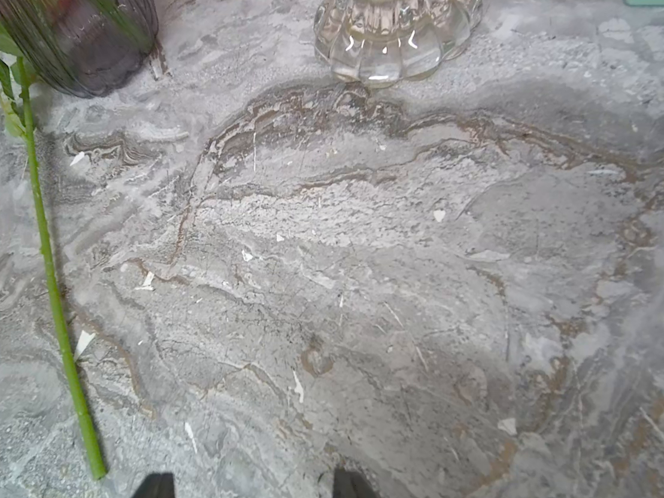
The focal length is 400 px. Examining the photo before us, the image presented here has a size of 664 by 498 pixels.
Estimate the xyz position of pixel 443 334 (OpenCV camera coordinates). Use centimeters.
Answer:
(4.5, 3.4, 18.1)

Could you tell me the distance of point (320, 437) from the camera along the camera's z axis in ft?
0.56

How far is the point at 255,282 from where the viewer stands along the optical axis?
0.667 feet

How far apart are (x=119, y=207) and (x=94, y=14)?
12.3cm

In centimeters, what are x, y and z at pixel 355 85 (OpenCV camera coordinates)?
(1.1, -8.8, 24.3)

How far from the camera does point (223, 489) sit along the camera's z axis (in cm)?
16.6

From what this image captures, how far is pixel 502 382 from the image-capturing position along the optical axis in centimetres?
17.1

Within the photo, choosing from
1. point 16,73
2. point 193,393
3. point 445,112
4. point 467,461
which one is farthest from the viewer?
point 16,73

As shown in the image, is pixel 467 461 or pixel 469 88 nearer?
pixel 467 461

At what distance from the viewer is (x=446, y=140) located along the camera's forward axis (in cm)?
21.9

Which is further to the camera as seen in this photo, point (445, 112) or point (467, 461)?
point (445, 112)

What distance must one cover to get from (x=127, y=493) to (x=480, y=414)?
0.516 feet

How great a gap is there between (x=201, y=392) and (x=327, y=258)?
0.285 ft

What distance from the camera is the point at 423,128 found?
0.22 meters

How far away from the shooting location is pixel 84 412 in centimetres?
18.3

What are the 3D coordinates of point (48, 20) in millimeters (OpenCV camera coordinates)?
(-187, -141, 239)

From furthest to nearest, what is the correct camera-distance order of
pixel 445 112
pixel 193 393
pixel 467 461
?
pixel 445 112 → pixel 193 393 → pixel 467 461

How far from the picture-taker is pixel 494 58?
0.767ft

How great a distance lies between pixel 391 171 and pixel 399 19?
7.5 centimetres

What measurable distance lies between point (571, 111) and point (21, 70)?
35.7cm

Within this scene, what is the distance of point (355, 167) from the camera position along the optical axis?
0.22 meters

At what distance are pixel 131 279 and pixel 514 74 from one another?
22.8cm
